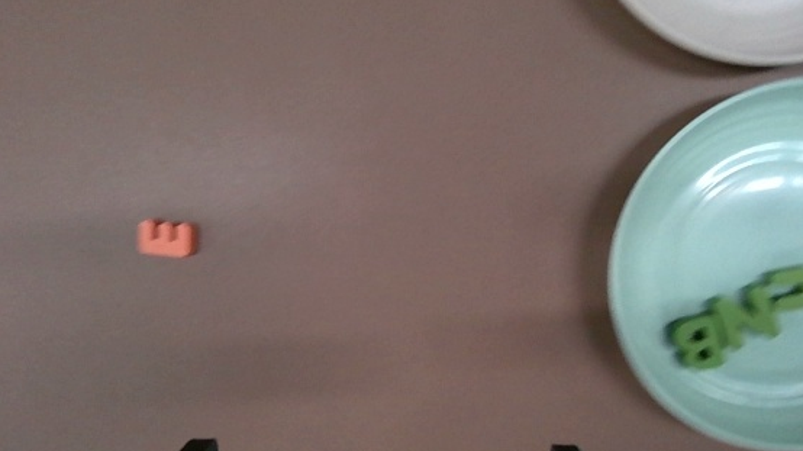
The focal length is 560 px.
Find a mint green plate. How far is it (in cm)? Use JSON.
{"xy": [766, 186], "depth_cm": 30.7}
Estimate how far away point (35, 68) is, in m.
0.338
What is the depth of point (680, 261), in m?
0.317
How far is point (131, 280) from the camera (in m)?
0.352
